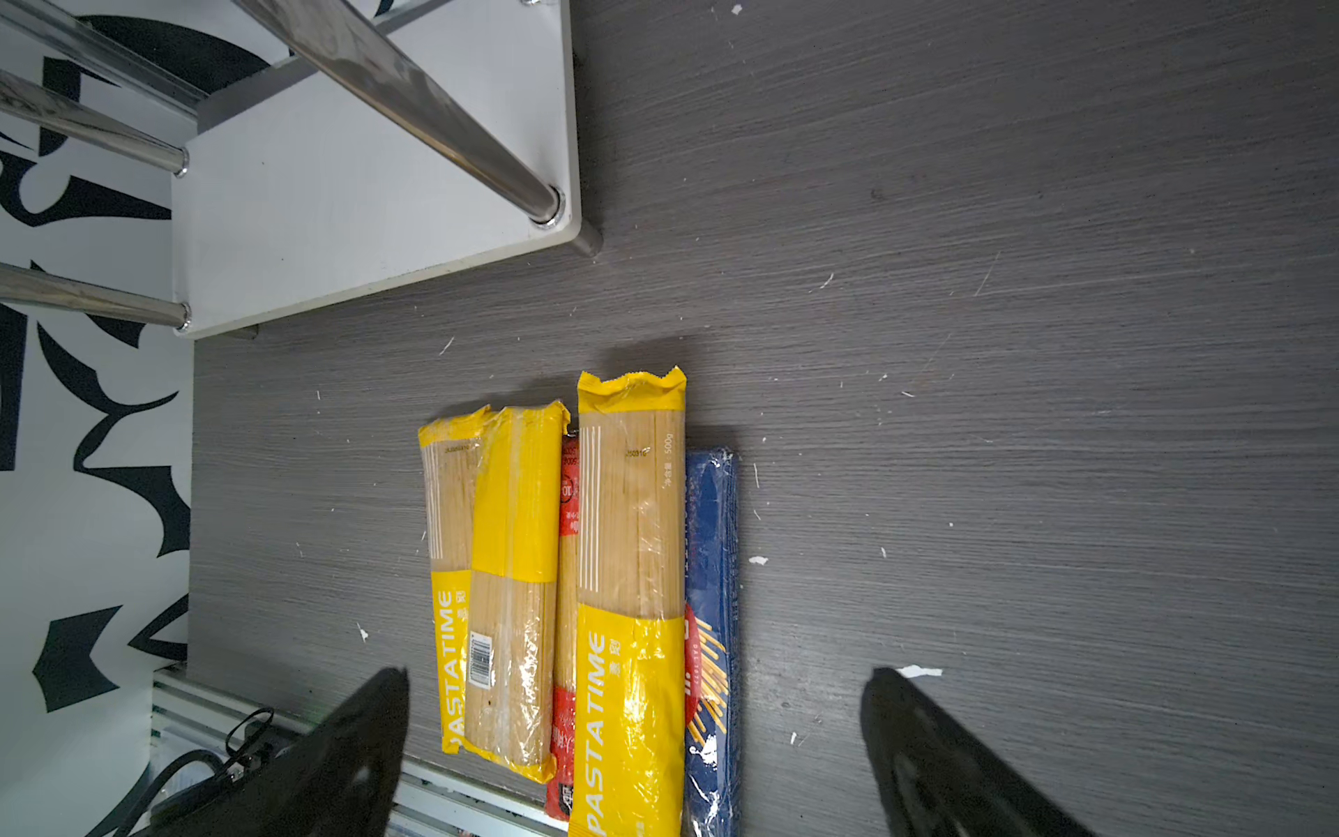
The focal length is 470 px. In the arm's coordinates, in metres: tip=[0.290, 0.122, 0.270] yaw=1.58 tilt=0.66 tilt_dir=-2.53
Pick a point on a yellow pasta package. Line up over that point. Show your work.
Yellow pasta package: at (630, 553)
Spot straight below the gripper: (801, 524)
Error right in the image ≈ -0.104 m
Error up in the image ≈ -0.017 m
Image right, in the arm's axes = (cos(yaw), sin(yaw)) = (cos(1.58), sin(1.58)) = (-0.009, 1.000)
Image up, in the arm's axes = (-sin(yaw), cos(yaw)) = (-1.000, -0.009)
Move = error right × image right + error up × image up = -0.104 × (-0.009, 1.000) + (-0.017) × (-1.000, -0.009) = (0.018, -0.104) m
Target = tip + move = (0.290, 0.122) + (0.018, -0.104) = (0.308, 0.018) m
Length of the move = √(0.018² + (-0.104)²) = 0.106 m
Lined up before moving (within 0.02 m)? 0.106 ≥ 0.02, so no
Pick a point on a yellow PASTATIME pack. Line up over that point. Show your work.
Yellow PASTATIME pack: at (630, 652)
Spot straight below the gripper: (801, 524)
Error right in the image ≈ -0.104 m
Error up in the image ≈ -0.078 m
Image right, in the arm's axes = (cos(yaw), sin(yaw)) = (cos(1.58), sin(1.58)) = (-0.009, 1.000)
Image up, in the arm's axes = (-sin(yaw), cos(yaw)) = (-1.000, -0.009)
Move = error right × image right + error up × image up = -0.104 × (-0.009, 1.000) + (-0.078) × (-1.000, -0.009) = (0.079, -0.103) m
Target = tip + move = (0.290, 0.122) + (0.079, -0.103) = (0.369, 0.019) m
Length of the move = √(0.079² + (-0.103)²) = 0.130 m
Lined up before moving (within 0.02 m)? 0.130 ≥ 0.02, so no
